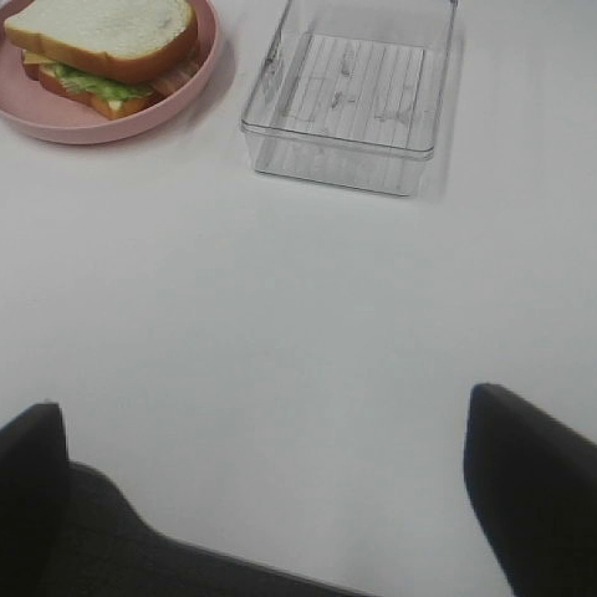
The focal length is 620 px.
Input: how much do i slide the jaws over and up or down so they're lined up on the crust at (x=143, y=69)
Round it.
Output: 0.08 meters to the left and 0.05 meters up in the gripper's own frame.
Input: Going 0.2 meters along the direction the fingers point: short of the crust at (x=143, y=69) still?
Output: Yes
